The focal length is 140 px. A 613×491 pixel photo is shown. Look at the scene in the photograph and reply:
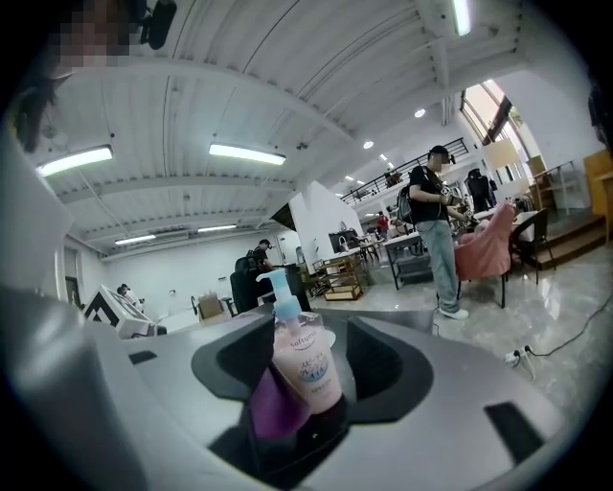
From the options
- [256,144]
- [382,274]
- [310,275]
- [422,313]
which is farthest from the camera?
[310,275]

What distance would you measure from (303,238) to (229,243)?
2.670 metres

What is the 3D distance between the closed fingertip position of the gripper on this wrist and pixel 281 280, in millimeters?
61

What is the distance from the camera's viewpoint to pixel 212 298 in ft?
13.318

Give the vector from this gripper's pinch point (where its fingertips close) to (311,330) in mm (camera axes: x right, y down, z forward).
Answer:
(9, 30, 25)

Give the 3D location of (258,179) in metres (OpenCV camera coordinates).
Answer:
(-1.212, -1.564, 3.096)

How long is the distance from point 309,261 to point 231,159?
10.198 feet

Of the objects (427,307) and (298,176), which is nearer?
(427,307)

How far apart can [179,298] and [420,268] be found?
6.217 metres

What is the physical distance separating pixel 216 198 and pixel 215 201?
0.145 metres

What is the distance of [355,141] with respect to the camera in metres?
2.364

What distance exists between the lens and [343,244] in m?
3.065

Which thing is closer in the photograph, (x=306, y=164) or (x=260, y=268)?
(x=260, y=268)

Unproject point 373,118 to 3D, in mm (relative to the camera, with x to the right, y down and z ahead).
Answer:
(1153, -2348, 2004)

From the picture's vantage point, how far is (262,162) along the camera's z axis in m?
2.579

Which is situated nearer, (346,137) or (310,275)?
(346,137)

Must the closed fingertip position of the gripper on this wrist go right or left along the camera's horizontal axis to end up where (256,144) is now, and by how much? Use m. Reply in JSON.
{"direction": "left", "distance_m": 0.895}

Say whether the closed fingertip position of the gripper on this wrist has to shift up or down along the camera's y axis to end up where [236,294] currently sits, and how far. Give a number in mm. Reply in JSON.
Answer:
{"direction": "down", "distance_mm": 501}

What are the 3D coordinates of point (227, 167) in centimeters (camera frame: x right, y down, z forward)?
(-156.5, -150.6, 232.4)

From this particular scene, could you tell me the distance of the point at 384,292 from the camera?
2.176 metres

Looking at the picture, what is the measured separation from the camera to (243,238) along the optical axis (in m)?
4.943

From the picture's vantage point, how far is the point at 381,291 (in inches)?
88.50

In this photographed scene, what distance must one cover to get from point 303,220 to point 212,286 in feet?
12.025

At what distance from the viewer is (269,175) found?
303.3 centimetres

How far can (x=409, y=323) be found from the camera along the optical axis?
0.260 metres

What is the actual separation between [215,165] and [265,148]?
979 millimetres

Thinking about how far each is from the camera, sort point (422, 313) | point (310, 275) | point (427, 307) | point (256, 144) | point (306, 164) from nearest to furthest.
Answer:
point (422, 313), point (427, 307), point (256, 144), point (306, 164), point (310, 275)
